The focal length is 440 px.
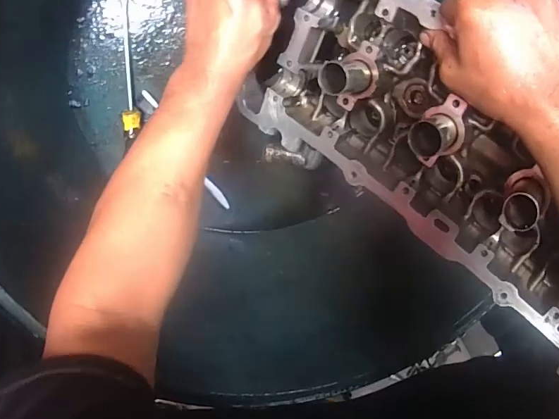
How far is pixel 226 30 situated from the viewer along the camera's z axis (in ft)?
1.051

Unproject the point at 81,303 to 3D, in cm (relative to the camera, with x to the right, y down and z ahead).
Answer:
(-13.2, 6.6, 26.8)

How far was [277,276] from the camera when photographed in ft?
1.750

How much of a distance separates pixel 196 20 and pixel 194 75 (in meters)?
0.053

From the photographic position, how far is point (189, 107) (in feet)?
1.063

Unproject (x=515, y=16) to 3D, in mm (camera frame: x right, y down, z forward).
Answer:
(151, -116, 222)

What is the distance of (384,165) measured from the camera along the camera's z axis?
38.7cm

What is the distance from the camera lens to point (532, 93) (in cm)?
22.6

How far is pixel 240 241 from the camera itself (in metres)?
0.606

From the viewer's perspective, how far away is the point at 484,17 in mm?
230

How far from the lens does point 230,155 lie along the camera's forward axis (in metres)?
0.546

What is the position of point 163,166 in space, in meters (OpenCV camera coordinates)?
(-0.086, -0.032, 0.314)

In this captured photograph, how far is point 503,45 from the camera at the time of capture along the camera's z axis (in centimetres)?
22.9
